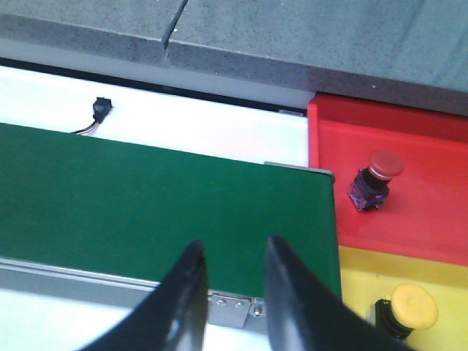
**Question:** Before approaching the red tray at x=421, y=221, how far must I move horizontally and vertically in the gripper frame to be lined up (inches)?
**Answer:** right 8.9 inches, then down 5.5 inches

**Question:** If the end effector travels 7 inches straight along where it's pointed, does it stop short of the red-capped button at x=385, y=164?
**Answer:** yes

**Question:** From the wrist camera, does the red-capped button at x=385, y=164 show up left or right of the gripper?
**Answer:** right

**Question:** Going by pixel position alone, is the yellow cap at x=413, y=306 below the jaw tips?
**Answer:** yes

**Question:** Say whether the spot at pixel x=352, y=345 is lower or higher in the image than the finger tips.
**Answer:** lower

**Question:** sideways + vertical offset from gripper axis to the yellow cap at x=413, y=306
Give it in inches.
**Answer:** right 5.6 inches, then down 5.3 inches

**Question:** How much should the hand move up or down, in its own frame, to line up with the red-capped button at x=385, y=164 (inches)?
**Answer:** down 2.4 inches

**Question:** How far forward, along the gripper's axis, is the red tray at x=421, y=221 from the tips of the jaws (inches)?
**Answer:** around 11.1 inches

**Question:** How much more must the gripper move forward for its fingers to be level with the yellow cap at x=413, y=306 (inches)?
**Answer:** around 5.1 inches

